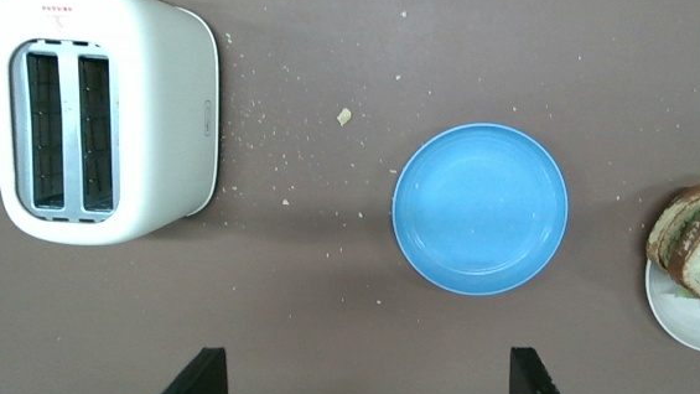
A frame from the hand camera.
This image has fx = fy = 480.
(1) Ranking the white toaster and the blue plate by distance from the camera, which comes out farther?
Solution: the blue plate
